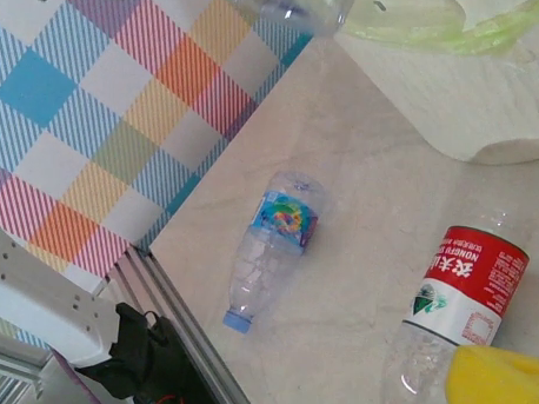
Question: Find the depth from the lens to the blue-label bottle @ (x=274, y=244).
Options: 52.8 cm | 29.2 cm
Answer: 52.8 cm

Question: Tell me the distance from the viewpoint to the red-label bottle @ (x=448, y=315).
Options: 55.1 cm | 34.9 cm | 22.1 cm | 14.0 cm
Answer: 34.9 cm

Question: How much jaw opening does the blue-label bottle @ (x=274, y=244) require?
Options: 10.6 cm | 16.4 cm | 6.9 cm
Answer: 6.9 cm

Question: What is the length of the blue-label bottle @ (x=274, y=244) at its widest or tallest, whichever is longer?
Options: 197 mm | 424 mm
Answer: 197 mm

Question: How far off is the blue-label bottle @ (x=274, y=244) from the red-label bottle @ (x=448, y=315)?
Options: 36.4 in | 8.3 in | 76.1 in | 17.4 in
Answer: 8.3 in

